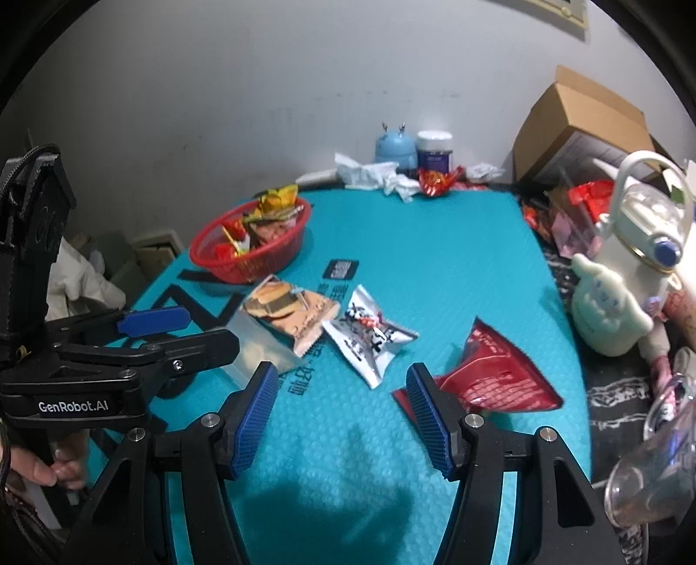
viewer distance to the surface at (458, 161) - 0.480 metres
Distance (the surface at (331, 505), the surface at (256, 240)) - 0.275 metres
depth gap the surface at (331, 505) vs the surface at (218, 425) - 0.075 metres
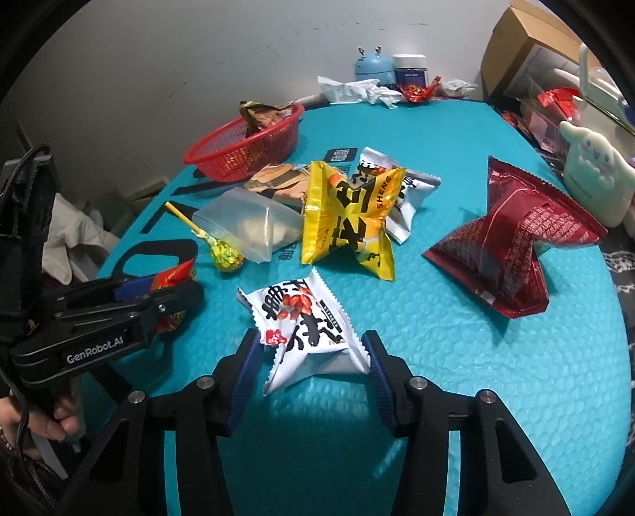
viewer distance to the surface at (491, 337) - 0.106 metres
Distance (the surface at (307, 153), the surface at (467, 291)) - 0.257 metres
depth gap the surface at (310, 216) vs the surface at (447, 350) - 0.058 metres
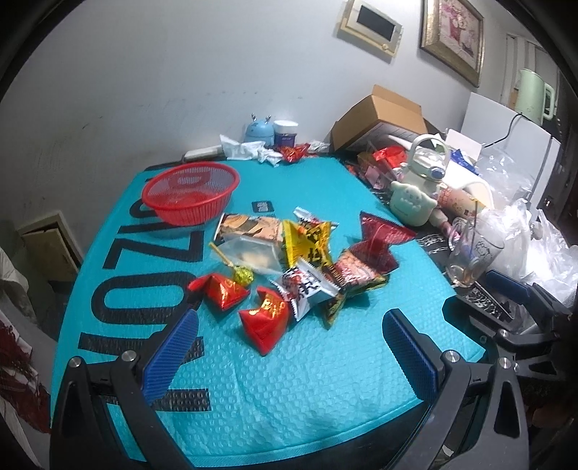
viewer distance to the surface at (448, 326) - 0.243 metres
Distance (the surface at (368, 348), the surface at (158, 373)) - 0.226 metres
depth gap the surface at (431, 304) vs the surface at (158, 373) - 0.209 metres
